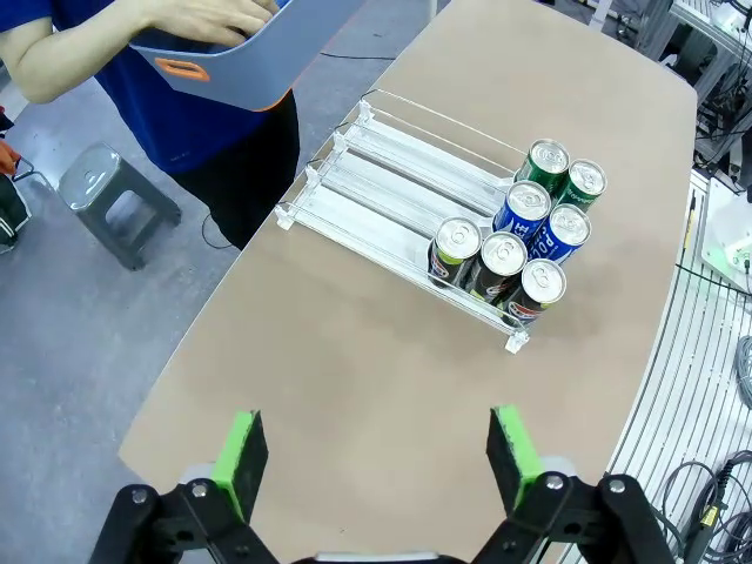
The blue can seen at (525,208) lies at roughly 0.443 m from the camera.
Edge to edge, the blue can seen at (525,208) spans 0.046 m.
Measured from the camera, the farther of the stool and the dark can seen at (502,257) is the stool.
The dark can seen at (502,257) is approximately 0.047 m in width.
